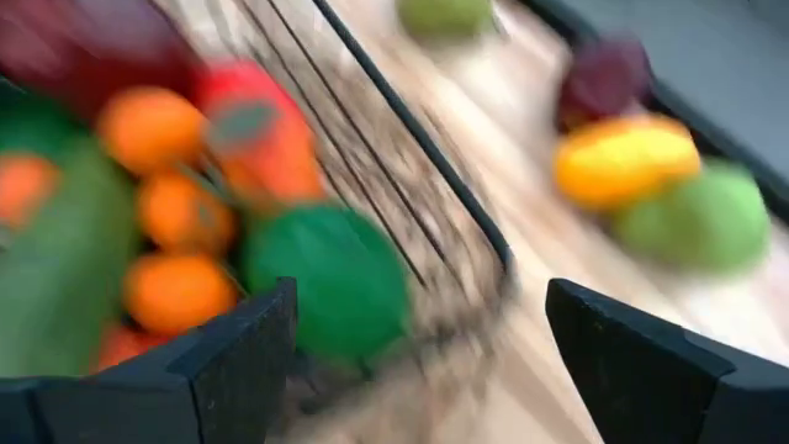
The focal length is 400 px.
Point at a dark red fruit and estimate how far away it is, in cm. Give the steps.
Pixel: (607, 80)
Opposite edges: (560, 92), (648, 65)
Span in pixels = √((648 - 560)² + (92 - 65)²) = 92 px
Physical span ≈ 6.7 cm
Distance = focal length × physical span / span in pixels = 400 × 6.7 / 92 = 29.1 cm
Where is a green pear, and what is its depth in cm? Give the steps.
Pixel: (697, 227)
Opposite edges: (672, 187), (720, 272)
Span in pixels = √((720 - 672)² + (272 - 187)²) = 98 px
Physical span ≈ 6.0 cm
Distance = focal length × physical span / span in pixels = 400 × 6.0 / 98 = 24.5 cm
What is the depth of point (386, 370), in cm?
23.5
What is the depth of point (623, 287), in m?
0.282
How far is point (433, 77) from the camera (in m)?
0.361
